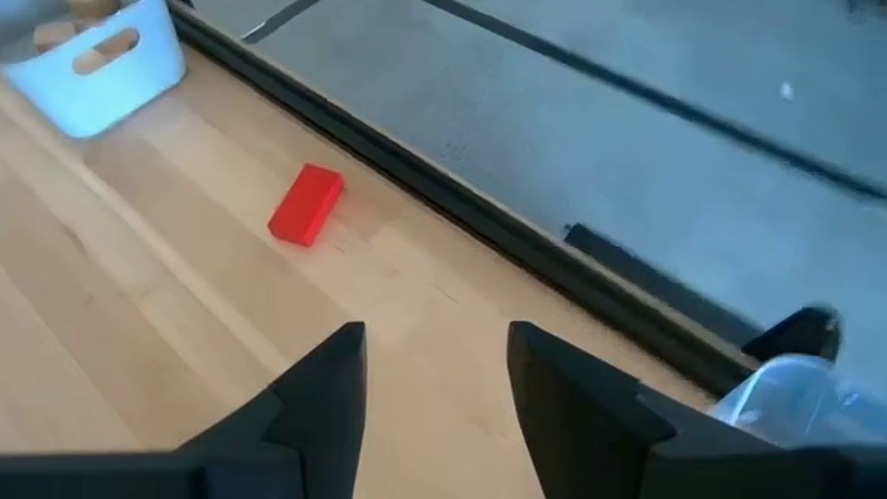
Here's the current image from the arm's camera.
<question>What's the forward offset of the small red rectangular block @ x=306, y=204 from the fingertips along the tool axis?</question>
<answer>25.6 centimetres</answer>
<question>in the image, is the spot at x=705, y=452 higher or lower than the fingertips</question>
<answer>lower</answer>
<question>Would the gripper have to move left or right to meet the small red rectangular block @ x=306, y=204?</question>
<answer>left</answer>
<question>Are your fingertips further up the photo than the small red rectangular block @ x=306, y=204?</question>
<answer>no</answer>
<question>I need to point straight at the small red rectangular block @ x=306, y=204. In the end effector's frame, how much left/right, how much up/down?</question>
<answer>left: 7.7 centimetres, down: 3.2 centimetres</answer>
